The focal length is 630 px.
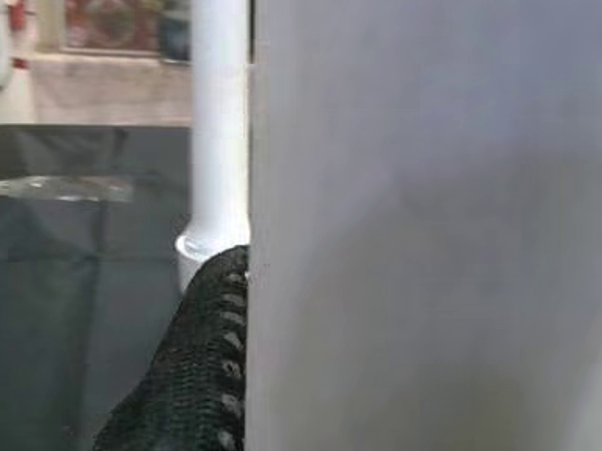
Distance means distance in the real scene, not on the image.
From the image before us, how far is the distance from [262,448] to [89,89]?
3.795 ft

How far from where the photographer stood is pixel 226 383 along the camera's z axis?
0.209ft

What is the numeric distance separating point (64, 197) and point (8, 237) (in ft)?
0.262

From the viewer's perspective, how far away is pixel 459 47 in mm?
51

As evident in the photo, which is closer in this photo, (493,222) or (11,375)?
(493,222)

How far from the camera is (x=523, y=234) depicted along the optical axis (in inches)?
2.16

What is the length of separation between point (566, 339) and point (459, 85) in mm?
26

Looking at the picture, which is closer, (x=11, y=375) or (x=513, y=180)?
(x=513, y=180)

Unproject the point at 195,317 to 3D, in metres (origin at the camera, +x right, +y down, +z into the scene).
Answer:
(-0.012, 0.011, 0.073)

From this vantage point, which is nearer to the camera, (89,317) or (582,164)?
(582,164)

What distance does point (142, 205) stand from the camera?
0.508m

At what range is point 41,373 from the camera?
308 millimetres

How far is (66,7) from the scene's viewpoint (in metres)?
1.098

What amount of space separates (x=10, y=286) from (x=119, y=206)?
0.446 ft

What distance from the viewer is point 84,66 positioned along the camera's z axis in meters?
1.107

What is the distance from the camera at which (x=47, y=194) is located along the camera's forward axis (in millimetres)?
510

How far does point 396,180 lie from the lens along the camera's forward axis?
0.056 metres

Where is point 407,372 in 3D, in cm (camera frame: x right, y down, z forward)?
(1.0, 1.4, 6.1)

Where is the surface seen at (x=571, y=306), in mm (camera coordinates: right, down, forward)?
(25, 7, 57)

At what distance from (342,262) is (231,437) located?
2.0 cm
